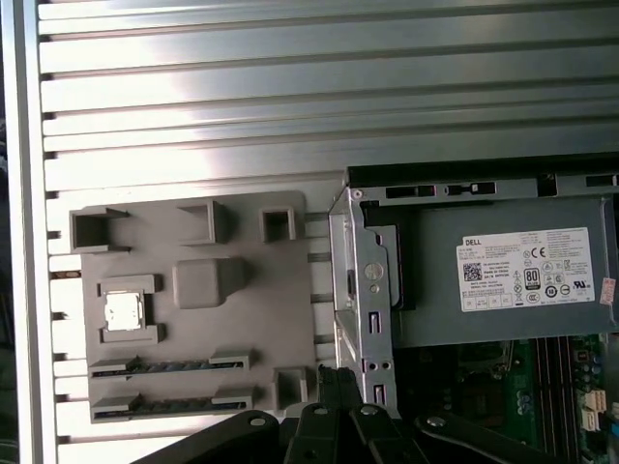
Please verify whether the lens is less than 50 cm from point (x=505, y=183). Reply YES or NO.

YES.

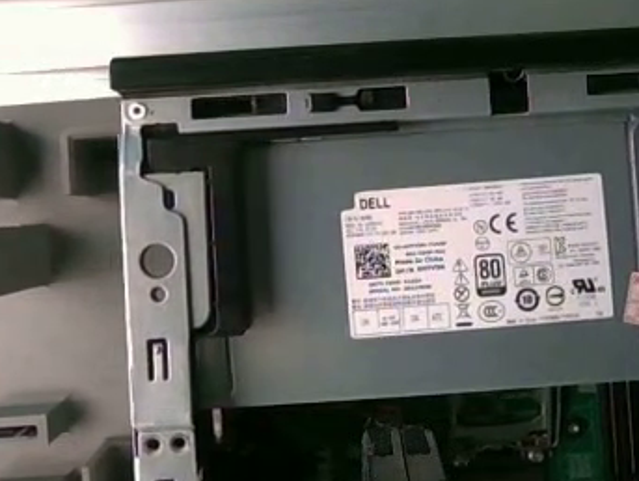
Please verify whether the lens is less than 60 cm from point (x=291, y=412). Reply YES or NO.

YES.

